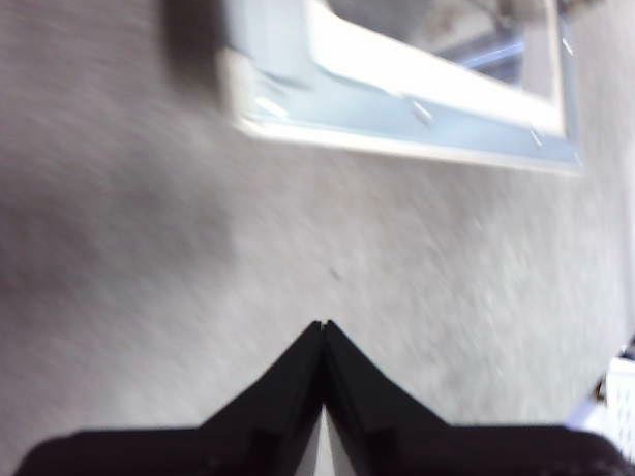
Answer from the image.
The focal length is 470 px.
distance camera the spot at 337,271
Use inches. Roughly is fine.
8 inches

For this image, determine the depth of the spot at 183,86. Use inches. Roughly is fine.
6 inches

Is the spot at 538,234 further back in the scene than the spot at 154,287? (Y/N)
Y

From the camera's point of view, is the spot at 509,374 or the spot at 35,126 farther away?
the spot at 509,374

